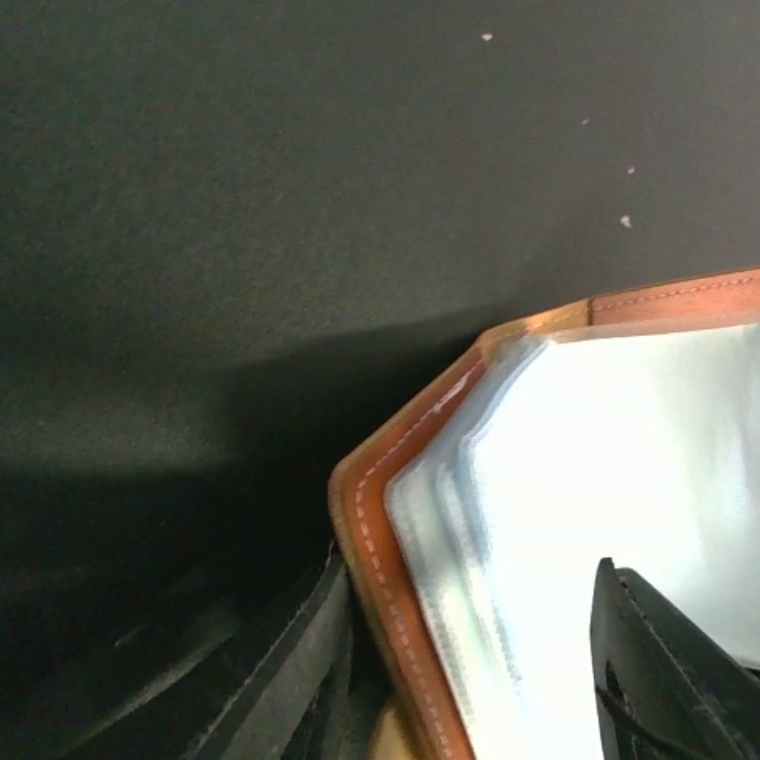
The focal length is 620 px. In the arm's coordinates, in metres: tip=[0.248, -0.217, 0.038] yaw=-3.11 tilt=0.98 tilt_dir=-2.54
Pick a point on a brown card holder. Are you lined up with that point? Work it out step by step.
Brown card holder: at (369, 547)
Going straight down, the gripper lands at: (459, 595)
Error right in the picture ≈ -0.011 m
Error up in the picture ≈ 0.008 m
Picture right, in the arm's axes = (cos(yaw), sin(yaw)) = (cos(-3.11), sin(-3.11)) = (-1.000, -0.032)
Picture up, in the arm's axes = (-sin(yaw), cos(yaw)) = (0.032, -1.000)
Move = error right * picture right + error up * picture up = -0.011 * (-1.000, -0.032) + 0.008 * (0.032, -1.000) = (0.011, -0.008) m
Target = tip + move = (0.248, -0.217) + (0.011, -0.008) = (0.259, -0.225) m
Length of the move = sqrt(0.011^2 + (-0.008)^2) = 0.014 m
Lined up (within 0.02 m)? 0.014 < 0.02, so yes
